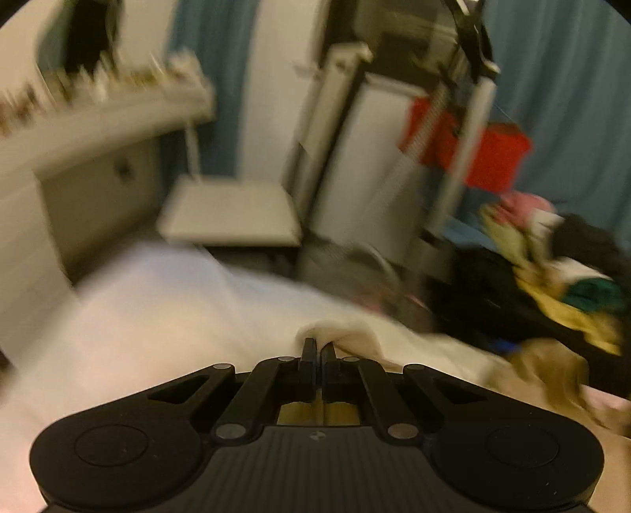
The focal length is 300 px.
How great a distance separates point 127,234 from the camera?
1383mm

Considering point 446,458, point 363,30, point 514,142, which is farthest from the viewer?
point 363,30

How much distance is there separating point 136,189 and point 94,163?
14.14 inches

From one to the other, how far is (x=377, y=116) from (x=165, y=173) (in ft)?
3.92

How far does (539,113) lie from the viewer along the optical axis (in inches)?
28.92

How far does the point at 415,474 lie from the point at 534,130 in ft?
3.94

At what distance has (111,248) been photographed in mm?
1262

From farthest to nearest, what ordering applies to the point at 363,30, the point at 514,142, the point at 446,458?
the point at 363,30 > the point at 514,142 > the point at 446,458

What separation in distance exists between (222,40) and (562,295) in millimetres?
1700

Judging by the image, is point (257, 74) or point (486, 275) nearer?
point (486, 275)

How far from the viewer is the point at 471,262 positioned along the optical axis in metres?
0.82

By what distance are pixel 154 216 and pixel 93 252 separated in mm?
485

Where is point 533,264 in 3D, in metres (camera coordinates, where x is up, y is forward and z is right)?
(0.029, 0.780, 0.682)

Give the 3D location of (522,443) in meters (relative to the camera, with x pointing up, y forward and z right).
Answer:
(-0.038, 0.046, 0.044)

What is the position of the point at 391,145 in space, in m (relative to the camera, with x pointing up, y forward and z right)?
(0.548, 1.147, 0.287)

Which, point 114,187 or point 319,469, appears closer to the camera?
point 319,469

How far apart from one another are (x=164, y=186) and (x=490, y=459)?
1837 mm

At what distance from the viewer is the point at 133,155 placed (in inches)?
48.23

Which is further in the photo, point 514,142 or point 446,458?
point 514,142

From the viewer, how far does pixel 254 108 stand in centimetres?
124.7

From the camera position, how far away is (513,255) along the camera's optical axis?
32.75 inches

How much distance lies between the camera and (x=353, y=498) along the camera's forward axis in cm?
4.0

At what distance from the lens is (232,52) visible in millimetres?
1026
